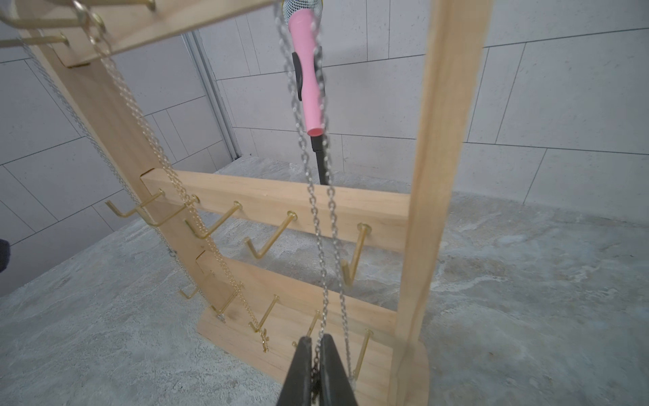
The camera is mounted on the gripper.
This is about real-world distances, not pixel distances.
Query: how far apart the spot at (x=538, y=176) and the spot at (x=101, y=211)
Reply in plain English.
Result: My estimate is 859 mm.
Query: how far apart the spot at (x=327, y=384) and the spot at (x=349, y=94)
Reply in plain English.
Result: My estimate is 464 mm.
Query: how far apart the spot at (x=513, y=266) and the spot at (x=365, y=377)
Reply in plain English.
Result: My estimate is 220 mm.
Query: Estimate how far from the lens the spot at (x=175, y=359) is. Reply in plain English.
Result: 261 mm.
Query: Between the spot at (x=538, y=176) and the spot at (x=349, y=94), what's closest to the camera? Reply in plain English.
Result: The spot at (x=538, y=176) sits closer.
Query: Order the spot at (x=327, y=384) and the spot at (x=513, y=266) by distance to the camera: which is closest? Reply in plain English.
Result: Closer: the spot at (x=327, y=384)
Query: Is the spot at (x=101, y=211) in excess of 900 mm from the lens? Yes or no?
Result: No
